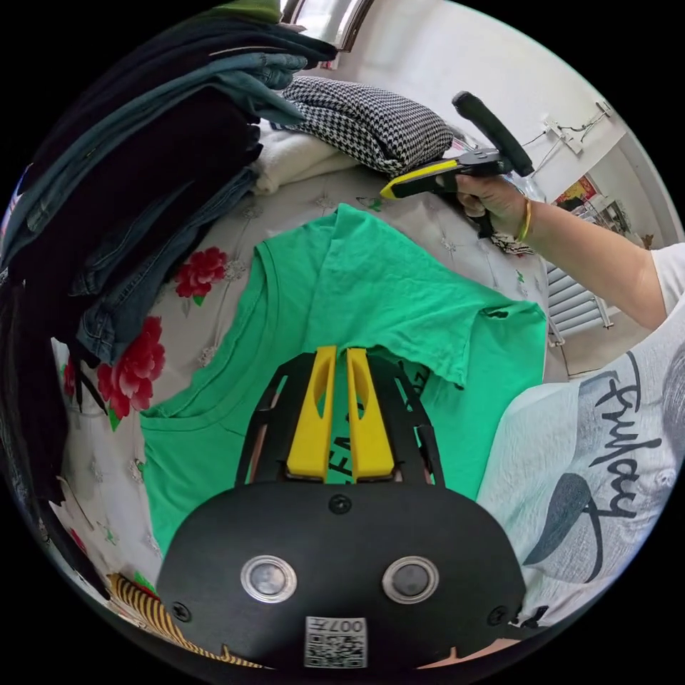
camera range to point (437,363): 0.272 m
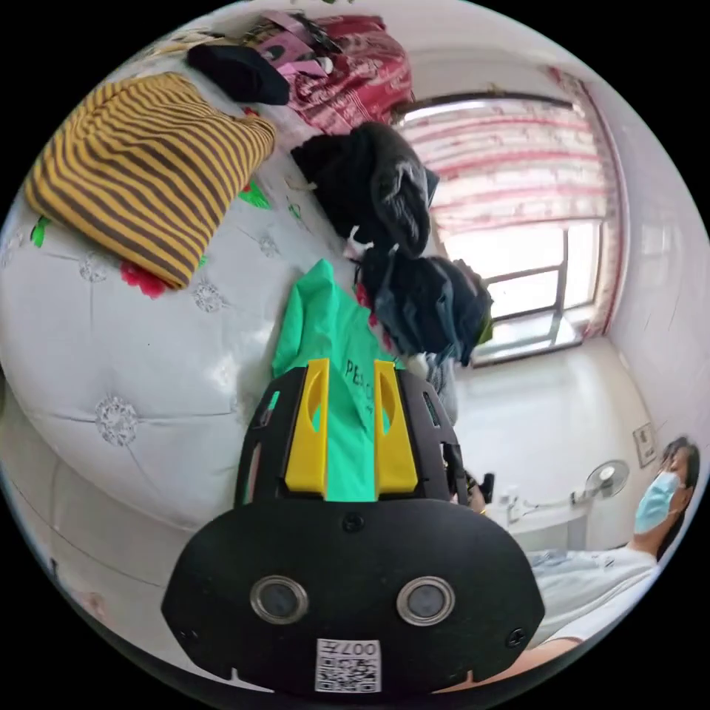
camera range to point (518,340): 2.427 m
